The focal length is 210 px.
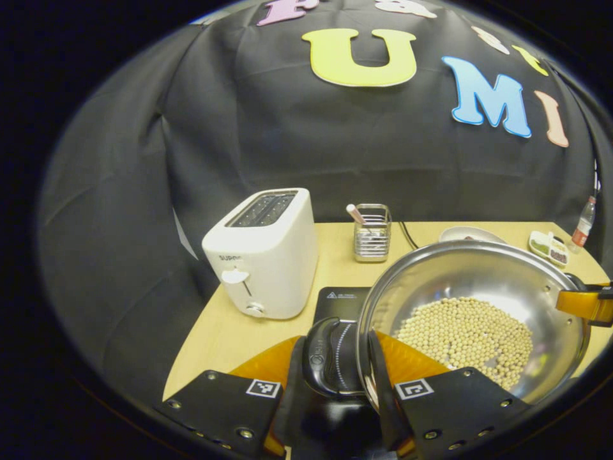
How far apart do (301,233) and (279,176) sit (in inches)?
12.45

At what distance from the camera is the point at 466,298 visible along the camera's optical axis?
0.659 feet

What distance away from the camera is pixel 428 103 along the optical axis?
15.70 inches

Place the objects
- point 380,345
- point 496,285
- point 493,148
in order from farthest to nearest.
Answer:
point 493,148
point 496,285
point 380,345

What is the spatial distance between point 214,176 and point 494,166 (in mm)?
920

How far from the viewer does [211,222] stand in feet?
2.21

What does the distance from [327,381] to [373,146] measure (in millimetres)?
576

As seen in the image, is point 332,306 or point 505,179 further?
point 505,179

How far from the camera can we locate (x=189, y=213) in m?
0.65

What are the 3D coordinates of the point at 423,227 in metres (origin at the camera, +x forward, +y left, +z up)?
(0.530, -0.343, 0.011)

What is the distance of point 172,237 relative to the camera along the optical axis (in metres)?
0.58

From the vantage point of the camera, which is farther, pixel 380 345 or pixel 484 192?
pixel 484 192

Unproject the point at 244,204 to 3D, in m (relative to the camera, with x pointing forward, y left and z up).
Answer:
(0.384, 0.121, 0.057)

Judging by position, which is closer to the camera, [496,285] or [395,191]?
[496,285]

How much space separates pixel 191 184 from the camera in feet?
1.93

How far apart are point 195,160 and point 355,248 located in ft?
1.90

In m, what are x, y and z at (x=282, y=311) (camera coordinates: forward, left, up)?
(0.304, 0.043, -0.147)

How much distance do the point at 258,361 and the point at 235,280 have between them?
17.3 cm

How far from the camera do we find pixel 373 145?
0.50 meters

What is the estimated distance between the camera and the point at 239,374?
0.08 m

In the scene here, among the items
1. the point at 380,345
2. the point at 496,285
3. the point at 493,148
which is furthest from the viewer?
the point at 493,148

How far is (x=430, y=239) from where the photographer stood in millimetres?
469

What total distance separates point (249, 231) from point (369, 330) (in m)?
0.21
